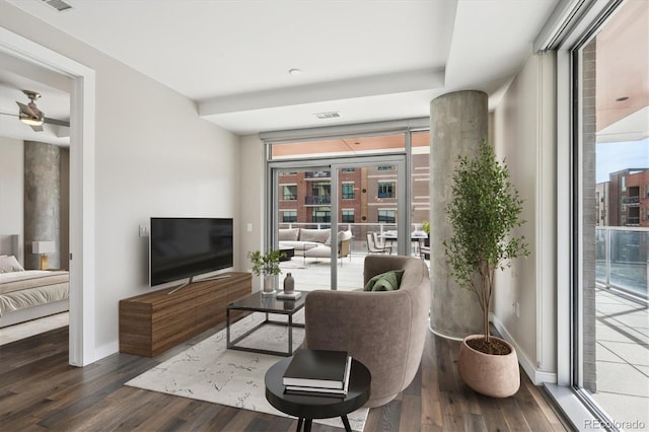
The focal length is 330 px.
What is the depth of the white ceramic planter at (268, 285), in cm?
352.5
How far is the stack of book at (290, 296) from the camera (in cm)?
342.8
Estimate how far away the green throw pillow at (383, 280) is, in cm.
255.3
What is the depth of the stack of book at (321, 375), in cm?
134.4
